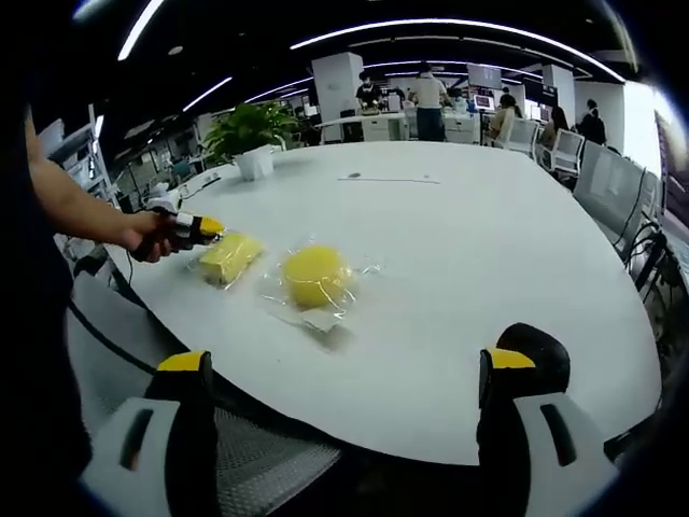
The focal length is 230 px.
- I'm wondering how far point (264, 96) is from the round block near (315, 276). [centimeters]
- About 701 centimeters.
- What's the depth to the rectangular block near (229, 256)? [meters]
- Roughly 0.33 meters from the viewpoint.
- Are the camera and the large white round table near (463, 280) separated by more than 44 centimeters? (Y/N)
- N
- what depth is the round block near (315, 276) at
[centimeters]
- Maybe 26 centimeters.
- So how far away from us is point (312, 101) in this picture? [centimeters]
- It's about 502 centimeters away.
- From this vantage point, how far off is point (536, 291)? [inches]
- 9 inches, roughly.
